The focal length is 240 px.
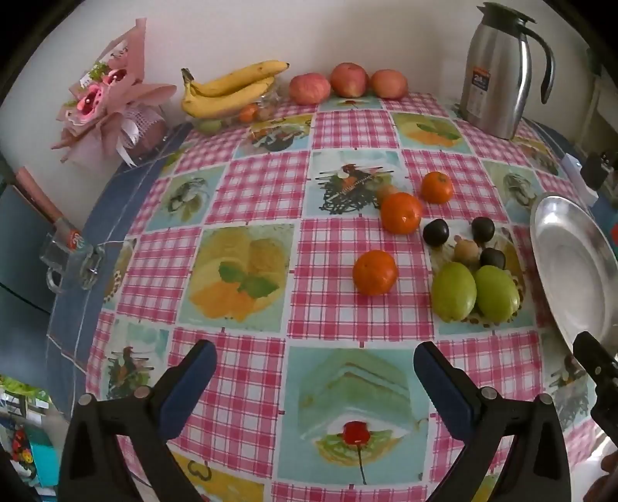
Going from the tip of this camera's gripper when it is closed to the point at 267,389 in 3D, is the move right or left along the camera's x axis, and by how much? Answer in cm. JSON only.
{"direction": "left", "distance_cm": 3.6}

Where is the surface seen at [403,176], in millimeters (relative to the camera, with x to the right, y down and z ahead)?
(107, -114, 252)

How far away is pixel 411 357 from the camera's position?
0.167 m

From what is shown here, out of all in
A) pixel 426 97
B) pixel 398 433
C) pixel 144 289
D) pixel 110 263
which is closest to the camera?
pixel 398 433

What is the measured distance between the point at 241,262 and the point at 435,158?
0.907 ft

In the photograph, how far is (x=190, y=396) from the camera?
74 mm

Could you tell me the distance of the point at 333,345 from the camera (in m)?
0.181

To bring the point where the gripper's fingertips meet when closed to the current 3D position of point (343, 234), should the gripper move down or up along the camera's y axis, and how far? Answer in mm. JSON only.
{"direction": "up", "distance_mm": 71}

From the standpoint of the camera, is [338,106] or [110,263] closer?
[110,263]

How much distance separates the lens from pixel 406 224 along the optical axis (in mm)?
196

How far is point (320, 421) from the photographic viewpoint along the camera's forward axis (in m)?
0.154

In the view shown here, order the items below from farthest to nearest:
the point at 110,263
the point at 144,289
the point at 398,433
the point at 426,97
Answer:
the point at 426,97 > the point at 110,263 > the point at 144,289 > the point at 398,433

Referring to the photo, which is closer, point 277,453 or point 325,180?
point 277,453

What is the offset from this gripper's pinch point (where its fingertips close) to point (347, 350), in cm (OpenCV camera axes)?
(2.7, 2.6, 4.7)

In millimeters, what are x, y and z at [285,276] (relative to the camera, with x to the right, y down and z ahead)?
(-25, 4, 217)

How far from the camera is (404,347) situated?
17.2 centimetres

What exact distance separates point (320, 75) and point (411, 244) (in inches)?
14.47

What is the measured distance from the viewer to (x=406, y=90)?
1.085 ft

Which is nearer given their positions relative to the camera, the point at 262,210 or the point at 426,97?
the point at 262,210

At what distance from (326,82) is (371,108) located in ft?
0.338

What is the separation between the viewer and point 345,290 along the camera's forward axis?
0.663 feet

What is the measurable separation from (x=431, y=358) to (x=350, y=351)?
0.098 meters

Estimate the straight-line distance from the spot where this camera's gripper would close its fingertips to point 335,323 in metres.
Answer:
0.062

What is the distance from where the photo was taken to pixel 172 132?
449mm

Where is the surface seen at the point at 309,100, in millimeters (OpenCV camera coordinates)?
(-6, -317, 354)

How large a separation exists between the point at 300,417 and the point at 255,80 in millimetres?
516

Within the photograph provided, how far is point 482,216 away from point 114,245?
52.9cm
